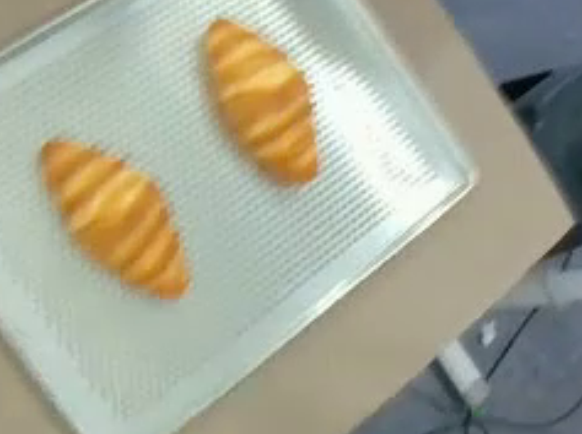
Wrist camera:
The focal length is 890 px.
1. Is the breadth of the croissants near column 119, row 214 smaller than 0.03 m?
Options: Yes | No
No
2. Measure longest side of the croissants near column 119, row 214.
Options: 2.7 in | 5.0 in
5.0 in
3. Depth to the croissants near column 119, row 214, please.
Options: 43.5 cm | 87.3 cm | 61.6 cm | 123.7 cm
61.6 cm
